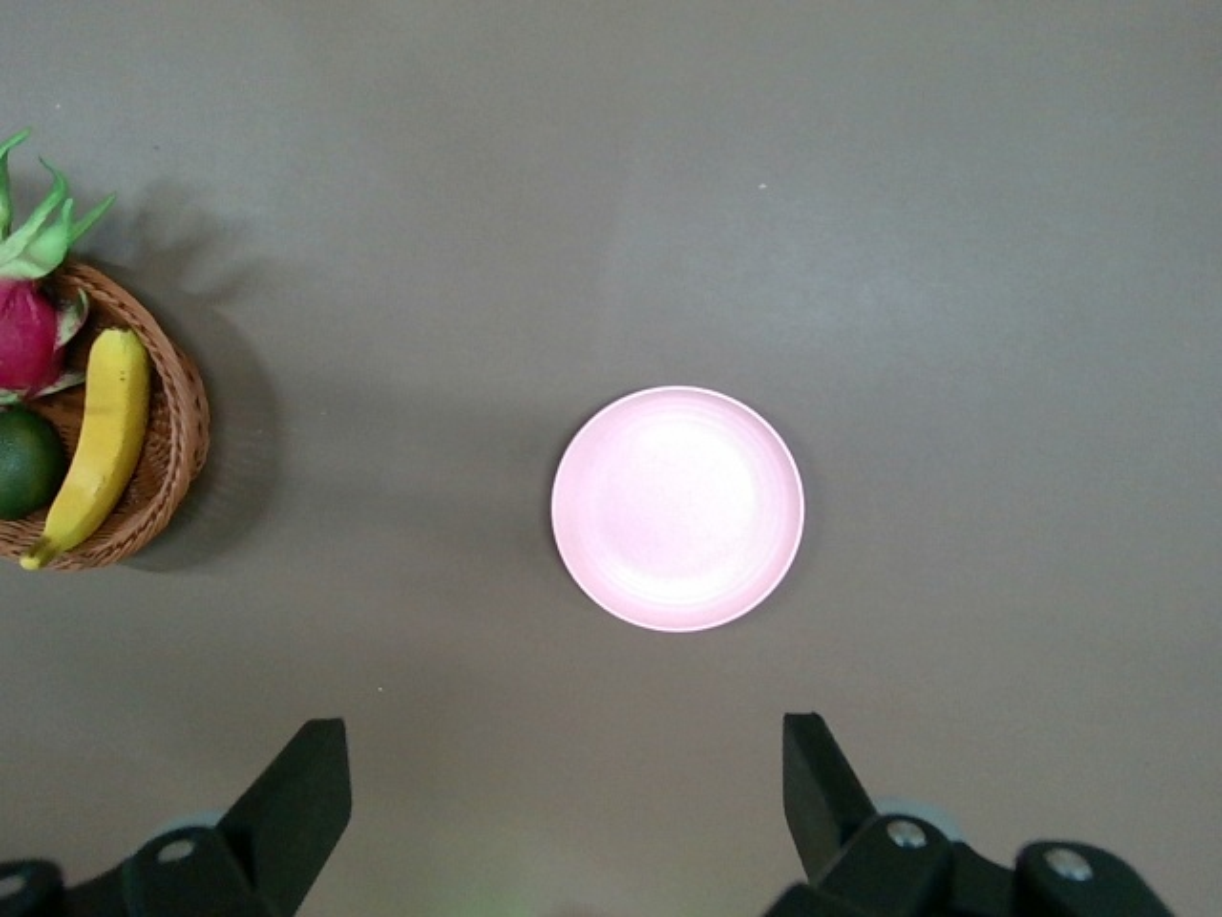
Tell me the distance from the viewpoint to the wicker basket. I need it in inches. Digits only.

21.7

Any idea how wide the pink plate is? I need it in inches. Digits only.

7.7

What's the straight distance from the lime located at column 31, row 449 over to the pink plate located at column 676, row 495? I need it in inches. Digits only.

20.1

